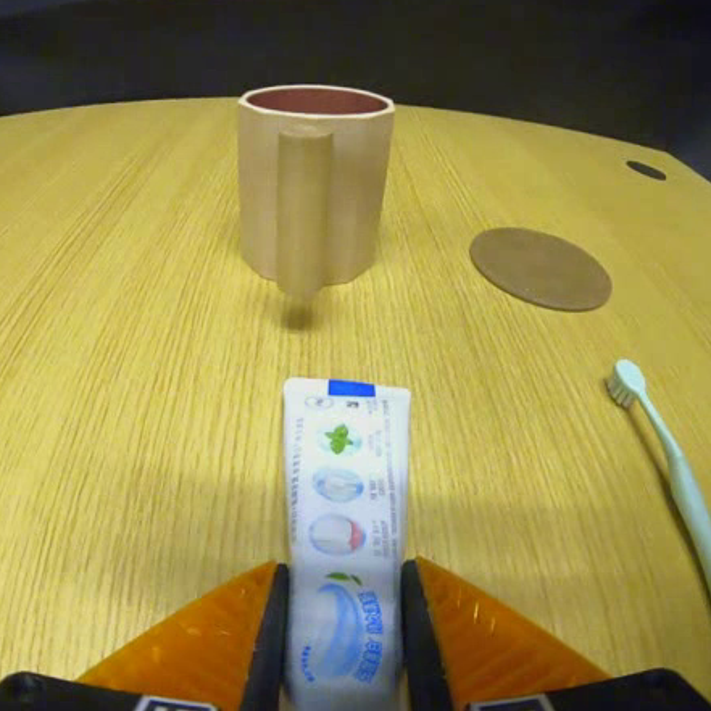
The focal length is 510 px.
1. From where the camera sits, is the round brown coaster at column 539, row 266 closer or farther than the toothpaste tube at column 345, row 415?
farther
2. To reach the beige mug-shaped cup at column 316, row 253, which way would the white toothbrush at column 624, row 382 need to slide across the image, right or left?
left
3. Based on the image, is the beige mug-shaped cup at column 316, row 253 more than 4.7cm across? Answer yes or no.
yes
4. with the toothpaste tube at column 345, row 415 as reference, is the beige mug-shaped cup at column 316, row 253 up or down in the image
up
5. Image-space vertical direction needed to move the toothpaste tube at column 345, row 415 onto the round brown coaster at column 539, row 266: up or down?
up
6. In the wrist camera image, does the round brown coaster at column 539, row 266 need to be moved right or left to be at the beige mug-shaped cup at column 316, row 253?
left
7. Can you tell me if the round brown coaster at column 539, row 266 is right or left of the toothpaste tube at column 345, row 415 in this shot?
right
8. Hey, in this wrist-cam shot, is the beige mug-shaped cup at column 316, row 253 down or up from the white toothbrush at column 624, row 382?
up
